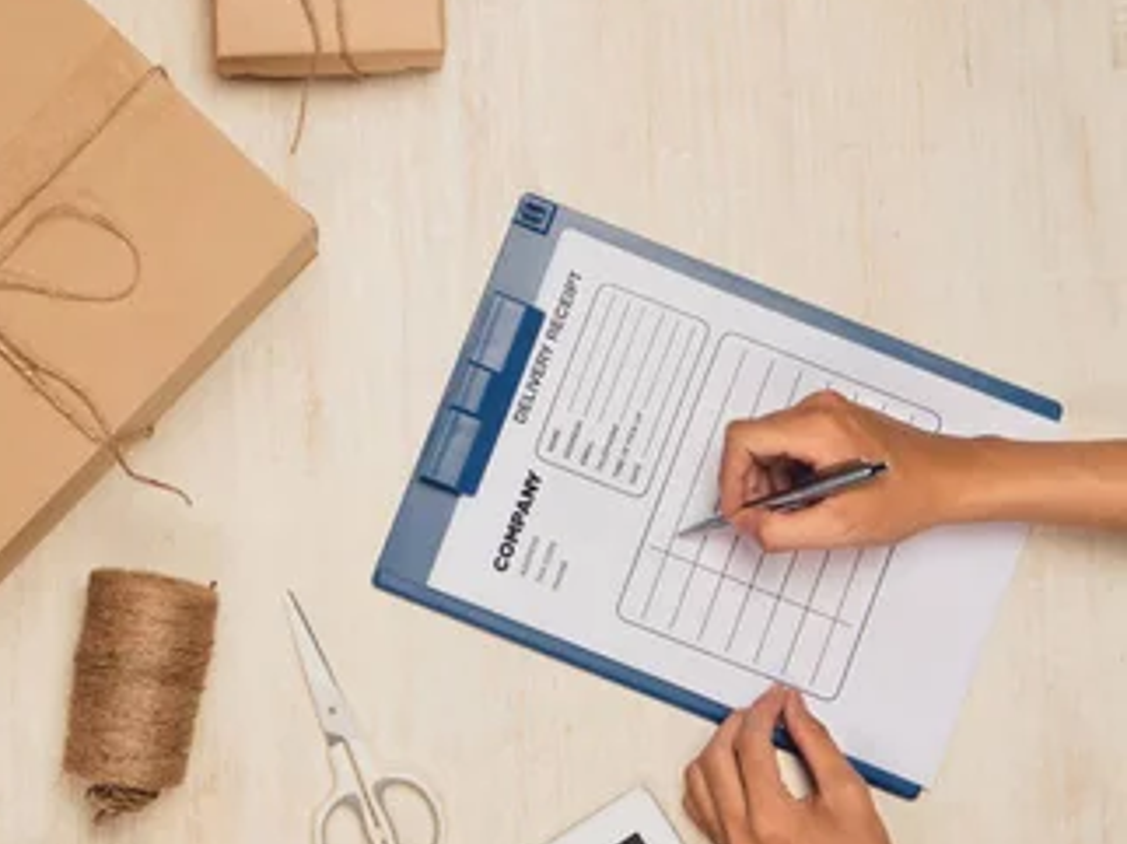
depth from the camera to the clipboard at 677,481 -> The range from the camera to the clipboard at 677,481 is 177.5 centimetres.
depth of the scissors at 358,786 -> The range from the camera to the scissors at 358,786 is 173.6 centimetres.
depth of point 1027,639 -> The range from the camera to point 1027,639 is 178.0 centimetres.
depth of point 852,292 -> The range from the camera to point 852,292 is 180.1 centimetres.
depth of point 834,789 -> The range from the camera to point 834,789 is 171.9 centimetres.
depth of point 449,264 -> The range from the camera to point 449,264 is 178.4 centimetres.
